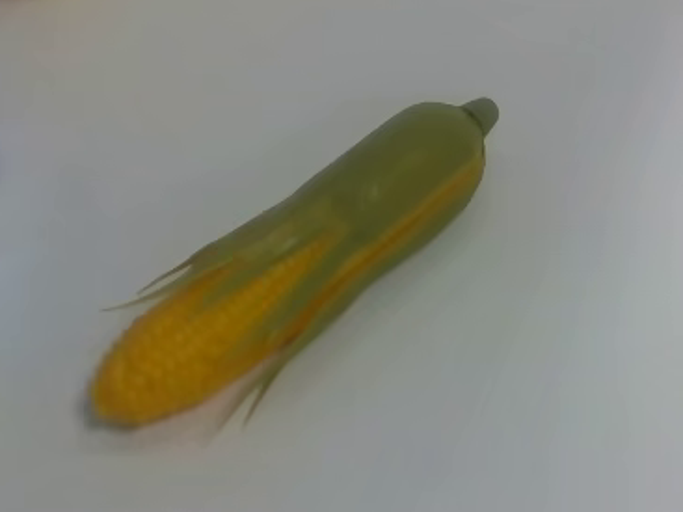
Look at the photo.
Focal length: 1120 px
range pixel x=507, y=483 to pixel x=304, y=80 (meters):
0.221
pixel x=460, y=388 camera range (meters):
0.425
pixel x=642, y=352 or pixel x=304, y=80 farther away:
pixel x=304, y=80
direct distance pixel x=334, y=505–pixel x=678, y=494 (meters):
0.124
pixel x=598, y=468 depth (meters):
0.401
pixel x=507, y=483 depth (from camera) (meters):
0.399
